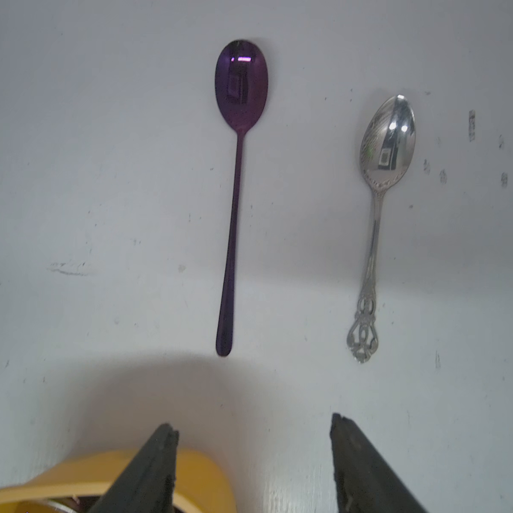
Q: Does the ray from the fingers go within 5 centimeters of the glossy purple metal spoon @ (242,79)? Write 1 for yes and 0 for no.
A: 0
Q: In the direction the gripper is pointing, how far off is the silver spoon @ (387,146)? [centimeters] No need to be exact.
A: In the gripper's forward direction, the gap from the tips to the silver spoon @ (387,146) measures 16 centimeters.
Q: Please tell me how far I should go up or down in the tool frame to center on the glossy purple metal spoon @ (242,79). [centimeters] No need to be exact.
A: For the arm to point straight at the glossy purple metal spoon @ (242,79), its up/down shift in the gripper frame is 11 centimeters up.
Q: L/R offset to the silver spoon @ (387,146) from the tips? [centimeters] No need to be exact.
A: Centering the tool tip on the silver spoon @ (387,146) calls for a sideways translation of 11 centimeters right.
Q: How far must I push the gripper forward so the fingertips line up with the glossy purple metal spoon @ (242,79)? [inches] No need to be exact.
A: Measured along the approach axis, the fingertips are short of the glossy purple metal spoon @ (242,79) by 7 inches.
